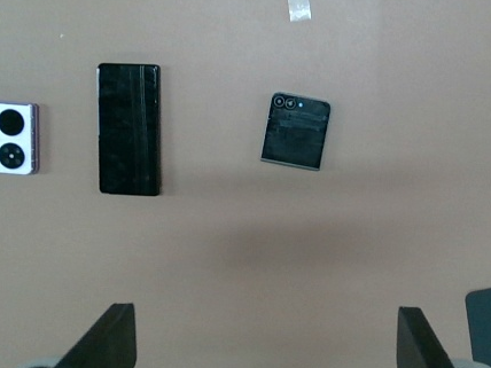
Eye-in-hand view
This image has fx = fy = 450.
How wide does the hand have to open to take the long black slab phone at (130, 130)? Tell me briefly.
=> 7.2 cm
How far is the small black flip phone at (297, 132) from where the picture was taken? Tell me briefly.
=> About 52.5 cm from the camera.
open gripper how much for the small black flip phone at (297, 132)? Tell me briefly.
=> Looks like 7.0 cm.
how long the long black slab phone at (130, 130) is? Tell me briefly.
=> I'd guess 15.5 cm.
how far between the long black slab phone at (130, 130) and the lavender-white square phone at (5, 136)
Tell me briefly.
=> Straight line: 14.8 cm.
